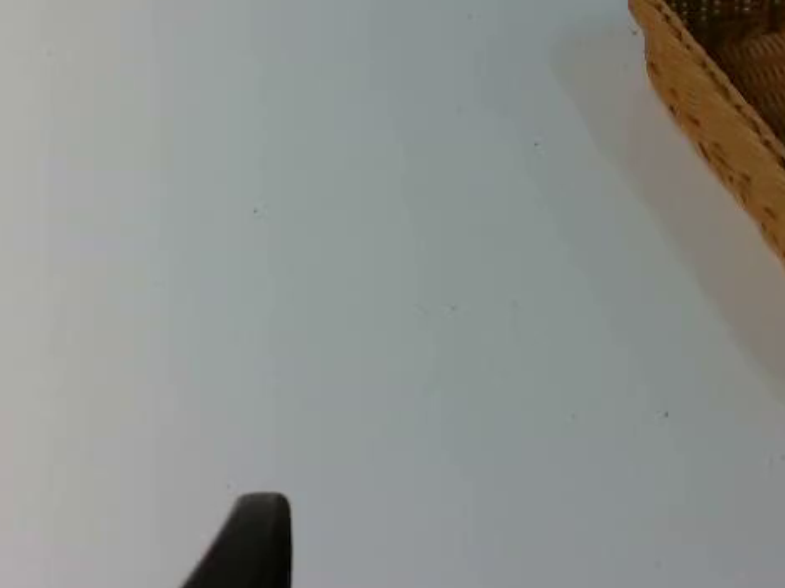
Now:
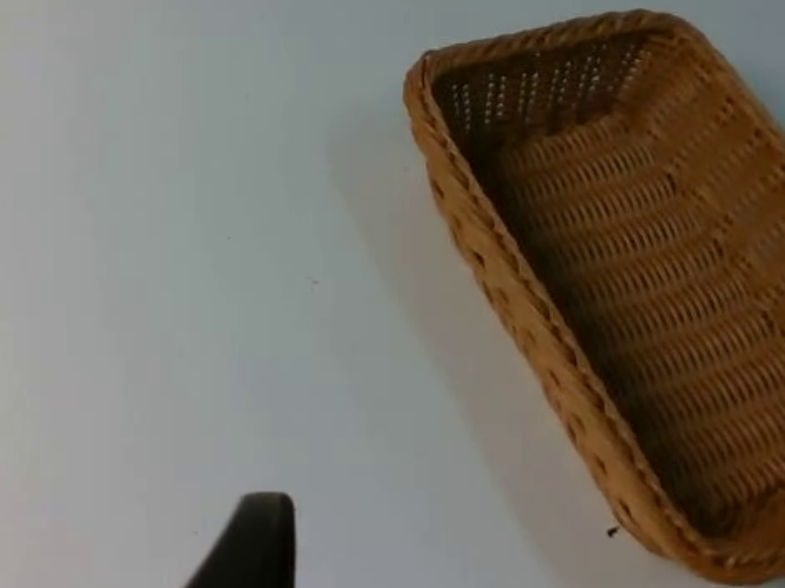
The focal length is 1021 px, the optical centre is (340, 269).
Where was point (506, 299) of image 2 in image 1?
[722, 150]
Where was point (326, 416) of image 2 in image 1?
[546, 244]
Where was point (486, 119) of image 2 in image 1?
[703, 15]
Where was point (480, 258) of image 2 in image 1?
[696, 121]
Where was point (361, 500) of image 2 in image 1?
[578, 306]
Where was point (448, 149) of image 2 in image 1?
[662, 11]
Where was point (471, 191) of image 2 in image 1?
[685, 41]
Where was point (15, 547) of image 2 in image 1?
[277, 317]
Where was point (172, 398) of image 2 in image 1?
[409, 224]
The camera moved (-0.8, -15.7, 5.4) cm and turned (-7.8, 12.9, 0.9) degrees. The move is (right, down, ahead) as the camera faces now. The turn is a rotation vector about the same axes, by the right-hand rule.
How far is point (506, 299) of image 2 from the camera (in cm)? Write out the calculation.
In image 1: (722, 150)
Lens distortion: small
Without the rotation = (722, 150) rotated by (7.8, -12.9, -0.9) degrees = (479, 12)
Disparity in y = 12 - 299 = -287 px
Pixels from centre = 12 - 269 = -257 px
Depth = (focal length * move down - pixels from centre * move ahead) / disparity = (1021 * (-15.7) - (-257) * 5.4) / (-287) = (-16029.7 - (-1387.8)) / (-287) = -14641.9 / (-287) = 51.0 cm
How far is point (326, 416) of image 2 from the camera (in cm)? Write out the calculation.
In image 1: (546, 244)
Lens distortion: small
Without the rotation = (546, 244) rotated by (7.8, -12.9, -0.9) degrees = (313, 103)
Disparity in y = 103 - 416 = -313 px
Pixels from centre = 103 - 269 = -166 px
Depth = (focal length * move down - pixels from centre * move ahead) / disparity = (1021 * (-15.7) - (-166) * 5.4) / (-313) = (-16029.7 - (-896.4)) / (-313) = -15133.3 / (-313) = 48.3 cm
